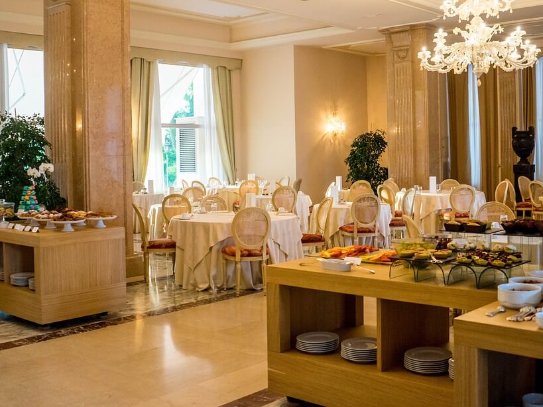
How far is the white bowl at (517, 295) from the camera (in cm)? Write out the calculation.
Edge pixels: (496, 295), (542, 295)
Physical size ≈ 20.3 cm
Apparent size = 542 − 496 = 46 px
Focal length ≈ 670 px
Distance = focal length × physical size / apparent size = 670 × 20.3 / 46 = 295.7 cm
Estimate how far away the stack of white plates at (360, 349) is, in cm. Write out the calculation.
Edge pixels: (340, 350), (377, 350)
Physical size ≈ 21.7 cm
Apparent size = 377 − 340 = 37 px
Distance = focal length × physical size / apparent size = 670 × 21.7 / 37 = 392.9 cm
